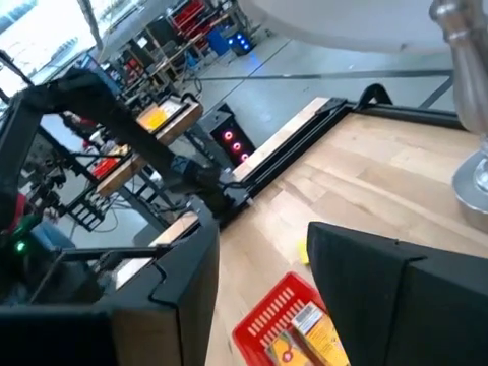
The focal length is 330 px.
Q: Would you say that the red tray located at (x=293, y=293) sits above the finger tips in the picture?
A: No.
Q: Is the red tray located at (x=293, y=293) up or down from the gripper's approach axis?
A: In the gripper frame, pointing straight at the red tray located at (x=293, y=293) requires the gripper to move down.
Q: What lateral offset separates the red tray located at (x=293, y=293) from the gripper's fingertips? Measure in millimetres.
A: The left/right gap between the gripper fingers and the red tray located at (x=293, y=293) measures 63 millimetres right.
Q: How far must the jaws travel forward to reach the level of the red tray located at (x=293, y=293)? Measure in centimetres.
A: The gripper's remaining advance to be level with the red tray located at (x=293, y=293) is 25 centimetres.
